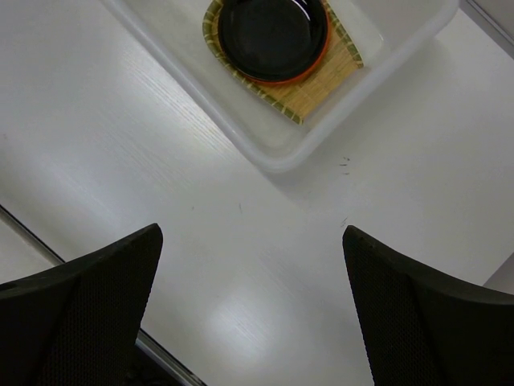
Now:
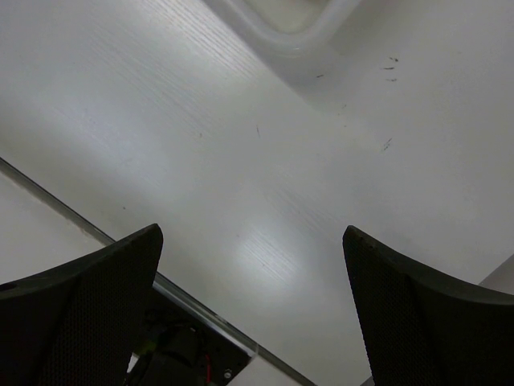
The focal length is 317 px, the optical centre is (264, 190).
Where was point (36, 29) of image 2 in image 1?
[70, 119]
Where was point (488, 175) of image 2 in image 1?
[424, 251]
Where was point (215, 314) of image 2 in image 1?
[191, 373]
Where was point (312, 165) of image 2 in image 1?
[283, 237]
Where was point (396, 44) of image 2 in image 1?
[348, 148]
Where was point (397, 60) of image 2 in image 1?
[349, 159]
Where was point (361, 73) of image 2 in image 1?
[322, 167]
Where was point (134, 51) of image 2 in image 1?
[146, 140]
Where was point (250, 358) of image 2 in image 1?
out of view
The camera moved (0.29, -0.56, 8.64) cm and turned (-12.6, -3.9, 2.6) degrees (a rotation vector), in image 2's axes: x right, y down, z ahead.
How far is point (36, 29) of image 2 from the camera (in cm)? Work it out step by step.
Match in image 1: (70, 119)
Lens distortion: small
Without the rotation = (70, 119) rotated by (12.6, 3.9, -2.6) degrees = (81, 54)
Parallax in x = 81 − 36 = 45 px
Pixels from centre = 81 − 264 = -183 px
Depth = (focal length × move right − pixels from centre × move ahead) / parallax = (317 × 0.29 − (-183) × 8.64) / 45 = (91.93 − (-1581.12)) / 45 = 1673.05 / 45 = 37.2 cm
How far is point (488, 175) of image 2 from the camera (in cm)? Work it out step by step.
Match in image 1: (424, 251)
Lens distortion: small
Without the rotation = (424, 251) rotated by (12.6, 3.9, -2.6) degrees = (450, 174)
Parallax in x = 450 − 488 = -38 px
Pixels from centre = 450 − 264 = 186 px
Depth = (focal length × move right − pixels from centre × move ahead) / parallax = (317 × 0.29 − 186 × 8.64) / (-38) = (91.93 − 1607.04) / (-38) = -1515.11 / (-38) = 39.9 cm
